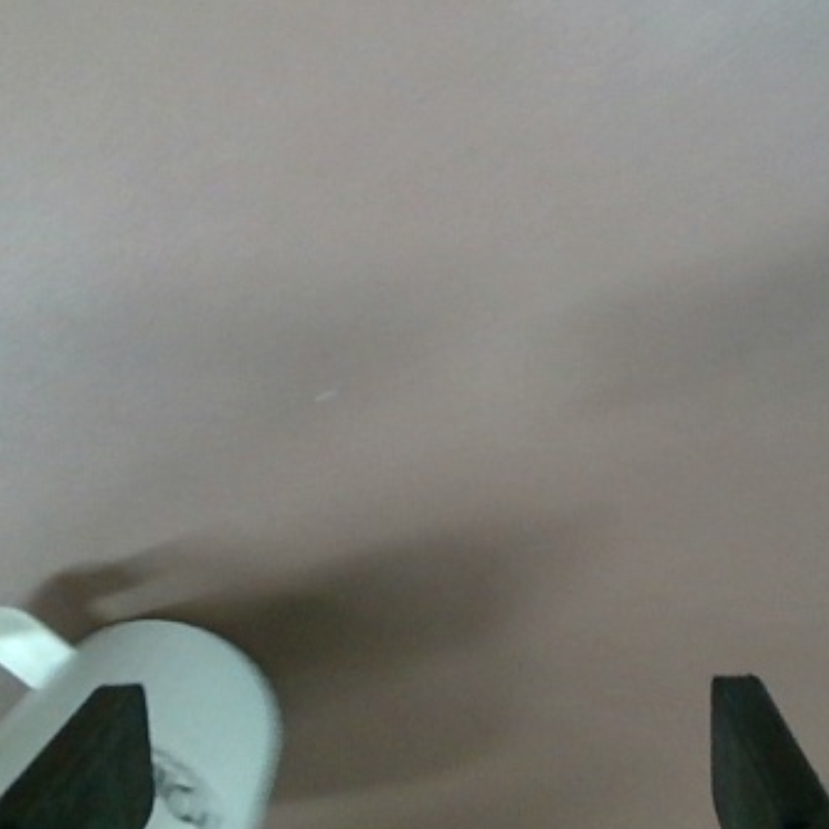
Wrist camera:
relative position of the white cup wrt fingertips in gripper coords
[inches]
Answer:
left 2.8 in / down 2.2 in / forward 4.2 in
